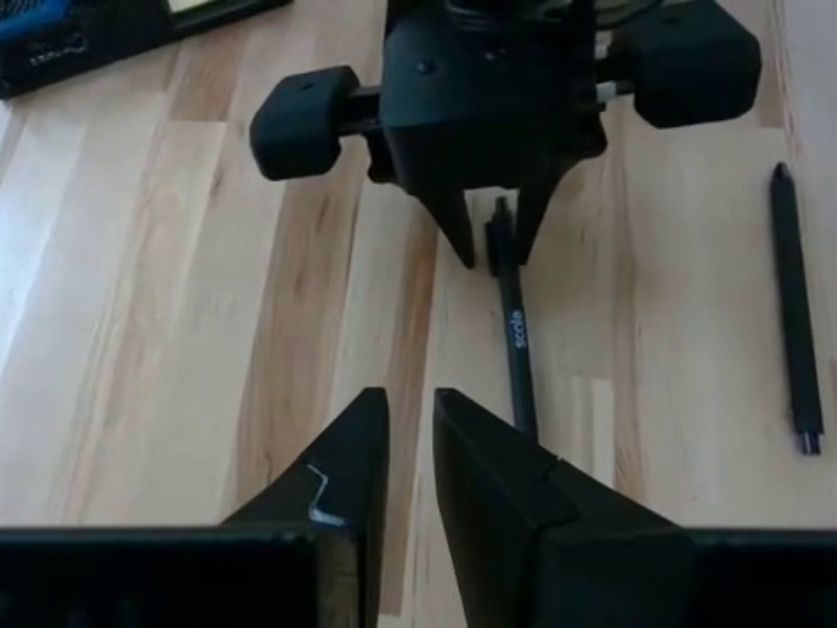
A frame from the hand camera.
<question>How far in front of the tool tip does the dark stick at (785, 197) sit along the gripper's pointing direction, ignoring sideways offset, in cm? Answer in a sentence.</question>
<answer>In the pointing direction, the distance still to close between the jaws and the dark stick at (785, 197) is 18.5 cm.</answer>
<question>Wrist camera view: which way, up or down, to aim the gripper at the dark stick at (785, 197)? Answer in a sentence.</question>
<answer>In this camera frame, the fingers aim at the dark stick at (785, 197) once they move up.</answer>
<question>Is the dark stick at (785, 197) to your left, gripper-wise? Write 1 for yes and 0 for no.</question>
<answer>0</answer>
